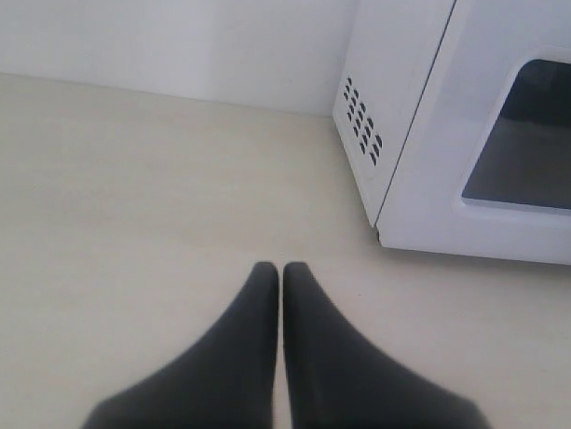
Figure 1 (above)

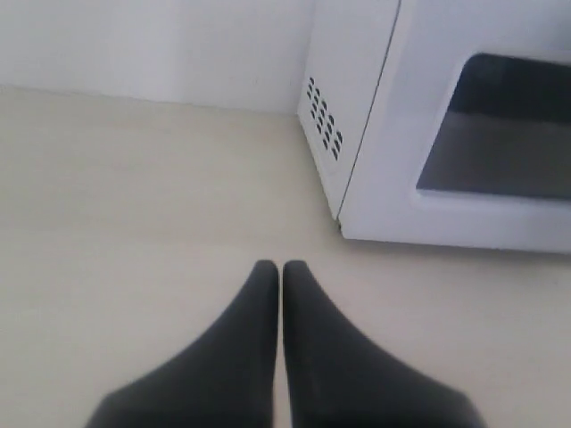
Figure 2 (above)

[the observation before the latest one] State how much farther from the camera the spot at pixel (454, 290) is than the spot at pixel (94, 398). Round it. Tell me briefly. It's 13 centimetres farther away.
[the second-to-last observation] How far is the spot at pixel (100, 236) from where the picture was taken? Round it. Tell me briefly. 39 centimetres from the camera.
